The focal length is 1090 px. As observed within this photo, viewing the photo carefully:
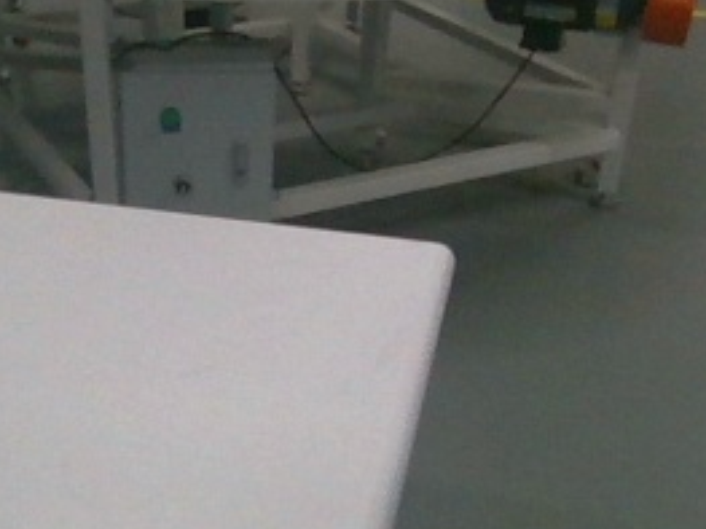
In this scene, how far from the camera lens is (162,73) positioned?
5.734ft

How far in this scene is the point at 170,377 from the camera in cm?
55.9

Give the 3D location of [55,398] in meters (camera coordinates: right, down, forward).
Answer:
(-0.151, 0.068, 0.539)

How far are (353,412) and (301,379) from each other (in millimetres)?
36

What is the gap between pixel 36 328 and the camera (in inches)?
23.35

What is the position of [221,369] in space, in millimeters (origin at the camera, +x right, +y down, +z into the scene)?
(-69, 55, 566)

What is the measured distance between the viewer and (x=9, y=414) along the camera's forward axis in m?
0.527

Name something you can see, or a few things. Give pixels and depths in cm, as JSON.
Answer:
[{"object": "single white table", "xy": [63, 390], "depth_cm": 54.6}]

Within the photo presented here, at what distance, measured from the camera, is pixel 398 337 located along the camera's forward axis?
0.604 meters

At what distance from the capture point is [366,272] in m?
0.659

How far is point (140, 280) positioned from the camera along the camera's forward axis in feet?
2.099

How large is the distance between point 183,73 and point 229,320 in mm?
1215

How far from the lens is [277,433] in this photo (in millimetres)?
523
